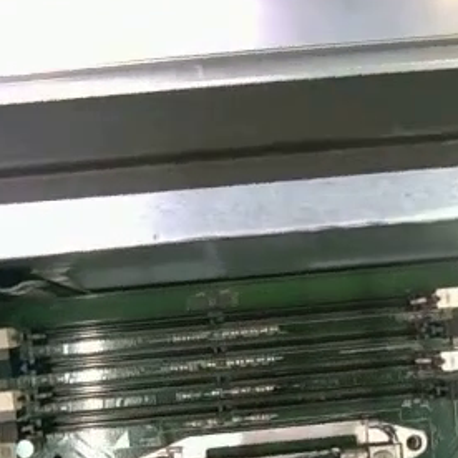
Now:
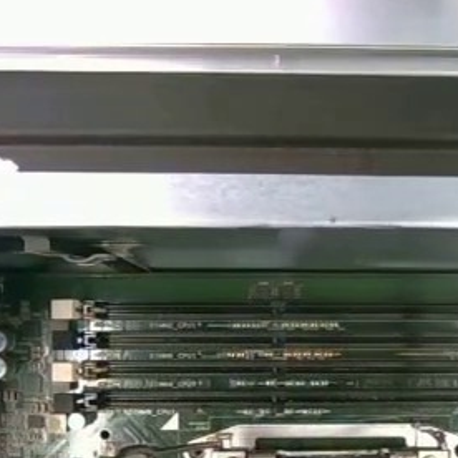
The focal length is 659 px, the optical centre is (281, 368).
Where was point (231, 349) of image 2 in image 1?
[174, 362]
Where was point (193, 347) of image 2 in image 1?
[136, 364]
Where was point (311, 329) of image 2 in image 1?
[251, 335]
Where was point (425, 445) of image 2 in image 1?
[376, 440]
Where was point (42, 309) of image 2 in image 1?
out of view
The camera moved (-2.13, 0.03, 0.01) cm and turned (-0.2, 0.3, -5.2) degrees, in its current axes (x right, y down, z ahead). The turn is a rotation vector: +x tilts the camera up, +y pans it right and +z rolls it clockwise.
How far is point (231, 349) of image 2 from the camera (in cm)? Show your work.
In image 1: (174, 362)
Lens distortion: small
Corrected for the turn = (174, 362) rotated by (0.2, -0.3, 5.2) degrees = (172, 350)
Shift in x = 172 − 231 = -59 px
Pixels from centre = 172 − 281 = -109 px
Depth = (focal length × move right − pixels from centre × move ahead) ÷ shift = (659 × (-2.13) − (-109) × 0.01) ÷ (-59) = (-1403.67 − (-1.09)) ÷ (-59) = -1402.58 ÷ (-59) = 23.8 cm
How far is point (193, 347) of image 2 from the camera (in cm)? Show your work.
In image 1: (136, 364)
Lens distortion: small
Corrected for the turn = (136, 364) rotated by (0.2, -0.3, 5.2) degrees = (133, 348)
Shift in x = 133 − 193 = -60 px
Pixels from centre = 133 − 281 = -148 px
Depth = (focal length × move right − pixels from centre × move ahead) ÷ shift = (659 × (-2.13) − (-148) × 0.01) ÷ (-60) = (-1403.67 − (-1.48)) ÷ (-60) = -1402.19 ÷ (-60) = 23.4 cm
